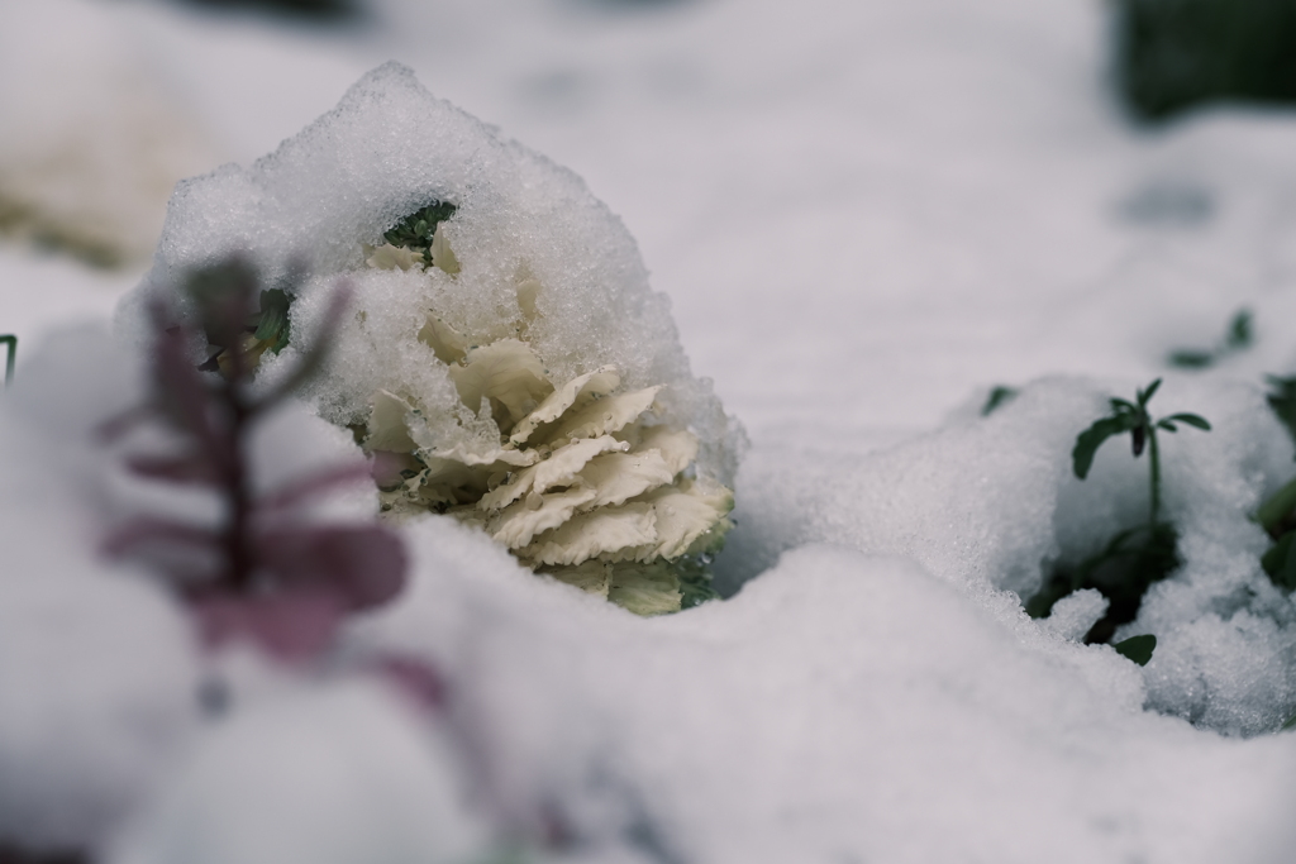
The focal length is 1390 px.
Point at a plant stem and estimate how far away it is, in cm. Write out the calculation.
Location: (237, 491)
Edges: (237, 370), (239, 590)
Size in the image = √((239 − 237)² + (590 − 370)²) = 220 px
Real size ≈ 5.0 cm
Depth = focal length × real size / size in the image = 1390 × 5.0 / 220 = 31.6 cm
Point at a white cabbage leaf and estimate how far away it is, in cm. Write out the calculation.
Location: (551, 471)
Edges: (479, 505), (624, 442)
Size in the image = √((624 − 479)² + (505 − 442)²) = 158 px
Real size ≈ 4.7 cm
Depth = focal length × real size / size in the image = 1390 × 4.7 / 158 = 41.3 cm
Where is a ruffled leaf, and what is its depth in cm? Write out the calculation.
Location: (595, 535)
Edges: (523, 555), (656, 518)
Size in the image = √((656 − 523)² + (555 − 518)²) = 138 px
Real size ≈ 4.2 cm
Depth = focal length × real size / size in the image = 1390 × 4.2 / 138 = 42.3 cm
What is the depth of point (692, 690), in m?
0.365
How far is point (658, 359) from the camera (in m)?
0.468
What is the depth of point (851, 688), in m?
0.373
